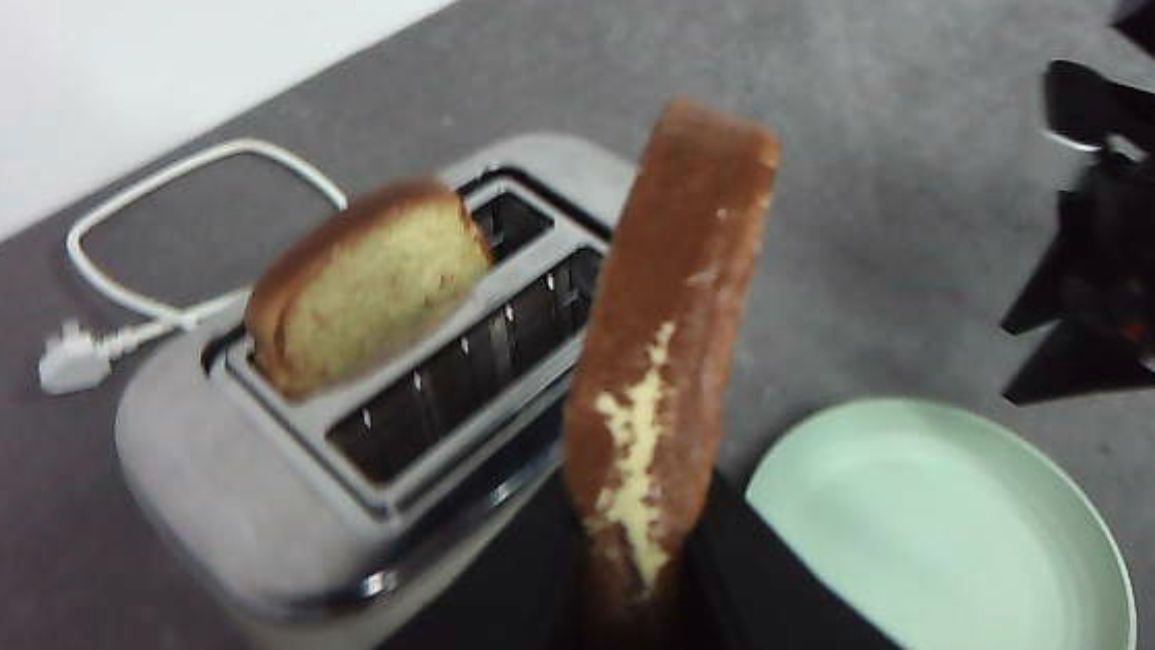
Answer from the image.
Does the slice at (375, 278) fit in 4 centimeters of space side to side? True or false?
false
Checking: how far is the slice at (375, 278) from my camera right now? Give it in centimeters.
about 38.2 centimeters
How long would the slice at (375, 278) be if I held it up to a ruler? Give it in centimeters.
about 10.0 centimeters
What's the z-distance of the pale mint-green plate from the camera? Give it in centimeters.
about 53.2 centimeters
